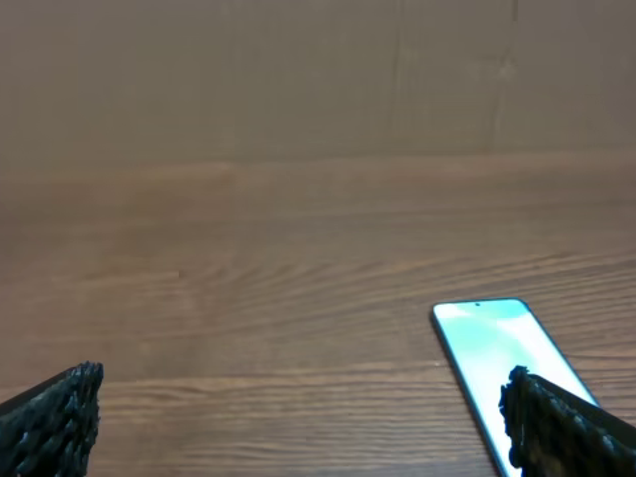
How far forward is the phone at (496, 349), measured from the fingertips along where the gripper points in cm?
16.4cm forward.
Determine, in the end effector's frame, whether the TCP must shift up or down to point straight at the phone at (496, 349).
You'd move down.
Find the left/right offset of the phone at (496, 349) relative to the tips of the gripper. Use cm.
Probably 13.2cm to the right.
